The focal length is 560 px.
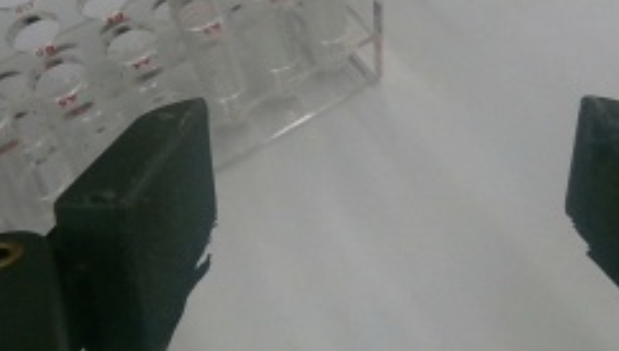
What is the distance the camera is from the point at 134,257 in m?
0.073

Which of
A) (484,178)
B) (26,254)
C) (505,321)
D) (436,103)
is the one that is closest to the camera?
(26,254)

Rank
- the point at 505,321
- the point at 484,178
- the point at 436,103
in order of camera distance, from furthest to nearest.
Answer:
1. the point at 436,103
2. the point at 484,178
3. the point at 505,321

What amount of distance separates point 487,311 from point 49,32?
17.5cm

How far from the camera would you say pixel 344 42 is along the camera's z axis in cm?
22.1

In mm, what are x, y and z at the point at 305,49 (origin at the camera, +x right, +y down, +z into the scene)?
(-1, -49, 215)

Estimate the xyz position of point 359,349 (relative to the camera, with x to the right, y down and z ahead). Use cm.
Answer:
(1.7, 5.8, 19.1)

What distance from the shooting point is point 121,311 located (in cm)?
7.5

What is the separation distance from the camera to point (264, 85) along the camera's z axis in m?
0.219

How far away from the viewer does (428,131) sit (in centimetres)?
23.1

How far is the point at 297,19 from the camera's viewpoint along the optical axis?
20.1 centimetres

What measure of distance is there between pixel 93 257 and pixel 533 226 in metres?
0.172

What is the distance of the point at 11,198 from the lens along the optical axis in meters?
0.189

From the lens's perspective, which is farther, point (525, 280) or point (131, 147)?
point (525, 280)

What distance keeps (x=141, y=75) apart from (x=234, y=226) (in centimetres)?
7.0

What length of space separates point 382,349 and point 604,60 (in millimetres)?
162

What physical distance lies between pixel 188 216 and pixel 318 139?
150 mm

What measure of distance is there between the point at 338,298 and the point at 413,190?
5.1 centimetres

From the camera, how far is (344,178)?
0.224m

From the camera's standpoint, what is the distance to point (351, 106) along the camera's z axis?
242mm

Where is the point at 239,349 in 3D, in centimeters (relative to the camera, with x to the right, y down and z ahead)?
(-2.3, 5.9, 19.6)

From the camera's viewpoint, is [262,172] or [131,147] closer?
[131,147]

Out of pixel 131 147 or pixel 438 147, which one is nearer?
pixel 131 147
